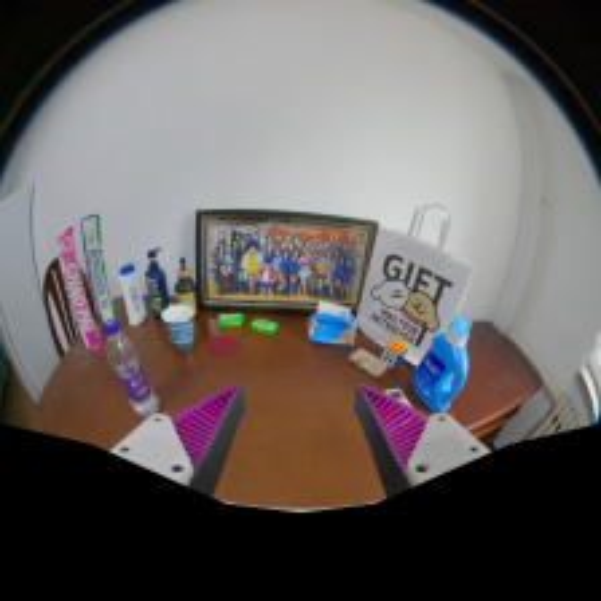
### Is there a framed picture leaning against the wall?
Yes, there is.

### closest to cam between pixel (393, 124) and the cup seen at (181, 325)?
cup seen at (181, 325)

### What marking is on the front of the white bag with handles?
The word GIFT and cartoon dogs

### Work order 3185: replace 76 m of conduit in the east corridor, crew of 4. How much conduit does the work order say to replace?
76 m

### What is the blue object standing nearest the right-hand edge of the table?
It is a blue plastic bottle with a handle, like a detergent bottle.

### From where this photo was taken, how far away is the table seen at (296, 390), in inches? Roughly is fine. Number only.
21

